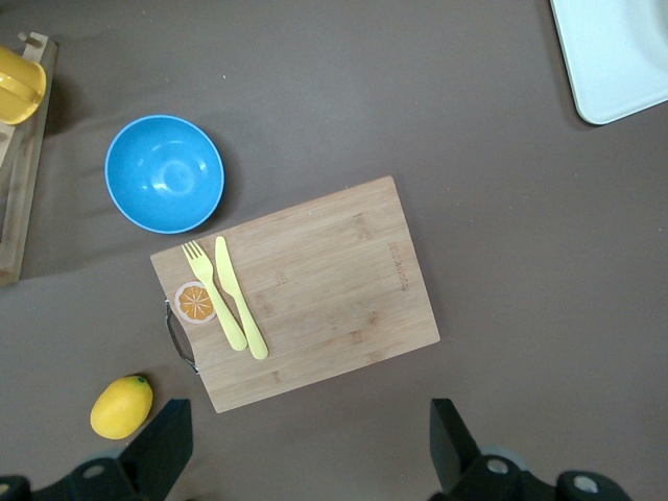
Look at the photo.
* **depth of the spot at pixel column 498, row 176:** 53.9 cm
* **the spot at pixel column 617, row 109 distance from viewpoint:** 53.0 cm
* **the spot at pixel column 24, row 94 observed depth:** 40.8 cm
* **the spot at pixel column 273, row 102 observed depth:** 50.8 cm
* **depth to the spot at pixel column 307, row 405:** 57.9 cm
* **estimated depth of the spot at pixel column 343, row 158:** 52.4 cm
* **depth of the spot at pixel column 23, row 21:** 47.8 cm
